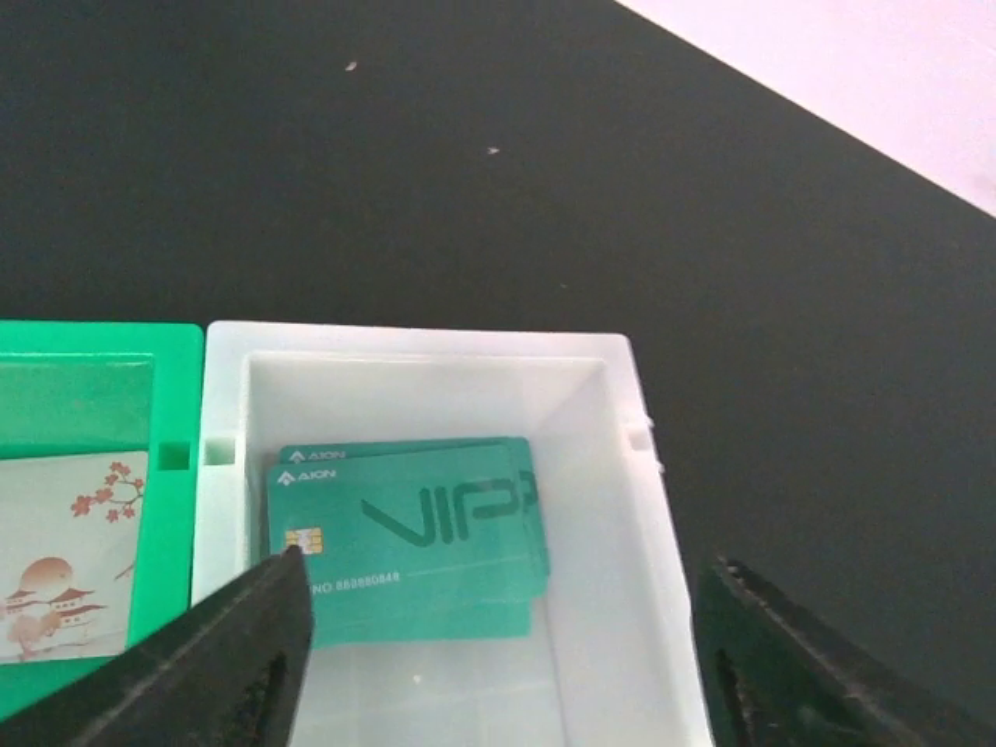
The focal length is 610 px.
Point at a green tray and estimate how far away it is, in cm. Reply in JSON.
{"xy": [94, 344], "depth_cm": 14.4}
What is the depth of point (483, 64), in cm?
35.2
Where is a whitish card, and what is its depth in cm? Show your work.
Position in the image: (63, 551)
Edges: (73, 456), (73, 657)
Span in pixels = 657 - 456 = 201 px
Real span ~ 5.9 cm
Distance from the camera = focal length * real span / span in pixels = 610 * 5.9 / 201 = 17.9 cm
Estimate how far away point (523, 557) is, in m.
0.215
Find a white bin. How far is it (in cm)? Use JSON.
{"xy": [422, 344], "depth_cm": 17.0}
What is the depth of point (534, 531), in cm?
22.0
